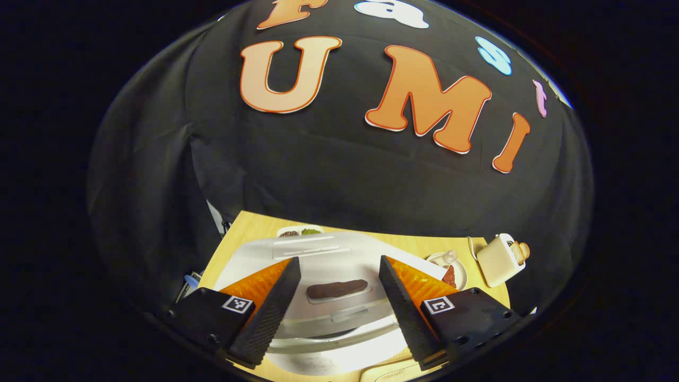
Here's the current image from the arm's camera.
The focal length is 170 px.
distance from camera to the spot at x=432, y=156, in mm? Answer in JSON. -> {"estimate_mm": 447}
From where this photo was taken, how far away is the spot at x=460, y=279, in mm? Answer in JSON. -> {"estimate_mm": 395}
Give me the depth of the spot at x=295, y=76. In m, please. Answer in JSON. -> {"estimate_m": 0.344}
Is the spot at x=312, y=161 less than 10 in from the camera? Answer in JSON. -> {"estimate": false}
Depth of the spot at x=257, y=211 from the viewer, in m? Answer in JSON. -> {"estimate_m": 0.740}
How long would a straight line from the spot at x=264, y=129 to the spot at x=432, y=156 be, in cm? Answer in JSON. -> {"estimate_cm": 52.9}
